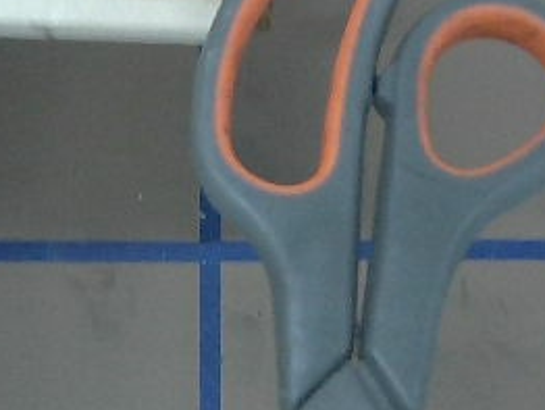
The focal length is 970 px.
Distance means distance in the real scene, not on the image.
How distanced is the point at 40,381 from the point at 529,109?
0.261 m

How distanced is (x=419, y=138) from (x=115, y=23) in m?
0.136

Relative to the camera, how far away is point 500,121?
17.70 inches

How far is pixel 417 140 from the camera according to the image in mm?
168

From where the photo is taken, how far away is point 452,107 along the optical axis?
1.469ft

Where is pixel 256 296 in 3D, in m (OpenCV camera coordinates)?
(-0.007, 0.043, 0.455)

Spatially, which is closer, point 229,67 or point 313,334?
point 313,334

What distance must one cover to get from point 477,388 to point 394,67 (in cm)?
31.7

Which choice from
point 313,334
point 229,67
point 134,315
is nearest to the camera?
point 313,334

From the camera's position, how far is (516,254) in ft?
1.501

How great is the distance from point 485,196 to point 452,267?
0.53 inches

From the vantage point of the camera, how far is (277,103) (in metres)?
0.444

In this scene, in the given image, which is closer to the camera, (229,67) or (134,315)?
(229,67)

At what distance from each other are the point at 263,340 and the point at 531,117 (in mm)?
163

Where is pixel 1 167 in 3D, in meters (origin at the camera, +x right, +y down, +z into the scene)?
(-0.124, -0.017, 0.442)

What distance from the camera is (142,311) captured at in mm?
453

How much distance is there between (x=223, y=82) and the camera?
17.9 cm

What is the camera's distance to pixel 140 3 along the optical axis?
278mm

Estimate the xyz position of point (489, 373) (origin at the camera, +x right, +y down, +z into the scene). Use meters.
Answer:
(0.103, 0.080, 0.464)

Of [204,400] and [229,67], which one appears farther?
[204,400]

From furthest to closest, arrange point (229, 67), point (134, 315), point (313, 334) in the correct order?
point (134, 315) → point (229, 67) → point (313, 334)

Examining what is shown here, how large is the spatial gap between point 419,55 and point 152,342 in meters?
0.303

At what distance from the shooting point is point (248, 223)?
16.6 cm
